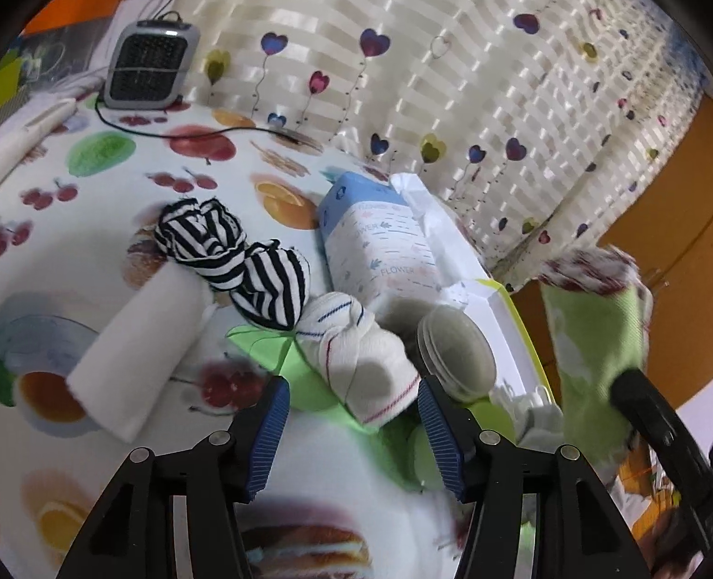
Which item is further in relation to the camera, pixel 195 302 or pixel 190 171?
pixel 190 171

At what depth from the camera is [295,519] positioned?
112 mm

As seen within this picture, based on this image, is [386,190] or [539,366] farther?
[539,366]

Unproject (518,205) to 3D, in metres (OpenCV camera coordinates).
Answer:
(0.500, -0.268, 0.761)

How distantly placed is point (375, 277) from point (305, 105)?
463 mm

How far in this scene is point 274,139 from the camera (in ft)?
1.18

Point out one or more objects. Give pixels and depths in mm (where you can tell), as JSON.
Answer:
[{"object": "white rolled towel", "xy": [139, 345], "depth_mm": 108}, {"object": "blue tissue pack", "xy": [376, 242], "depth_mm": 194}, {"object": "grey heater", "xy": [150, 60]}, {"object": "clear round tub", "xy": [460, 358]}, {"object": "green cloth", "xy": [269, 345], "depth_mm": 162}]

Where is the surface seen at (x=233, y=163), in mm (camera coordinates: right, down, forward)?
(-134, -141, 273)

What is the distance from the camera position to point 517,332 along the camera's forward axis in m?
0.34

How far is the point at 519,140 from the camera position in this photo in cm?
60.0

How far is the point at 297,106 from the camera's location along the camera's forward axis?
459 mm

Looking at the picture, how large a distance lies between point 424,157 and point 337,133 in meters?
0.22

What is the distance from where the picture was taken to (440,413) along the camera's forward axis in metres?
0.09

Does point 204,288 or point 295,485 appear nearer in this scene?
point 295,485

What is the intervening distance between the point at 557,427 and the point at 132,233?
351mm

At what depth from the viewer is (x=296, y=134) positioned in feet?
1.36

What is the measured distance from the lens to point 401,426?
18.5cm

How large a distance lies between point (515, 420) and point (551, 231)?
0.86 meters
